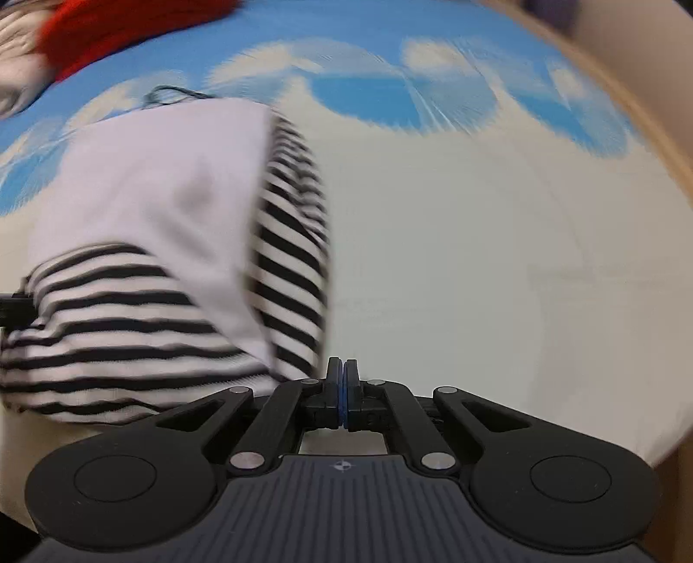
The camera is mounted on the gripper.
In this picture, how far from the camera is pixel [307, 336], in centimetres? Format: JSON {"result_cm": 17.8}
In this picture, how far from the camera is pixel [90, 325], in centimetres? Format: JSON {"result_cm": 12.7}
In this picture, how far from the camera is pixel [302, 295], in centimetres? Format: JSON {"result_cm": 18.5}
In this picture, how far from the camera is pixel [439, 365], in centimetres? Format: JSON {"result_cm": 19.1}
